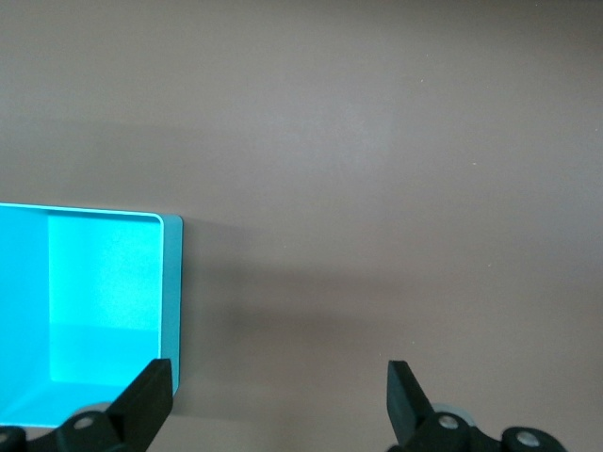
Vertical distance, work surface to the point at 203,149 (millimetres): 0
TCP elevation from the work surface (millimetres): 432
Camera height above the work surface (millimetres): 588
